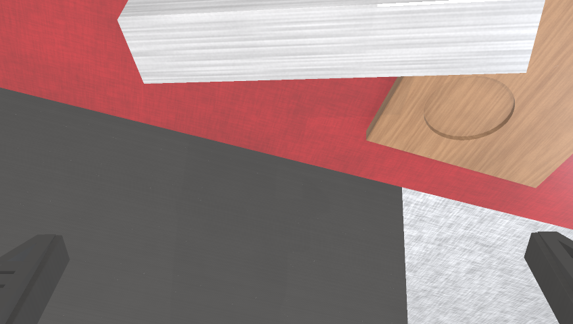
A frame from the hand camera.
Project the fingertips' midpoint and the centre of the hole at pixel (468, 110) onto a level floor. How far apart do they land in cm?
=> 14.6
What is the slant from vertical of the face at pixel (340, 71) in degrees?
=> 90
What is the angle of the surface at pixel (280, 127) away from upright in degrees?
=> 90
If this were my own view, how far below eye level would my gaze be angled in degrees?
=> 41
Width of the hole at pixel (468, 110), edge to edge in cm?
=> 4.9
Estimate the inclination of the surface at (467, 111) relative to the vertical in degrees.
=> 90
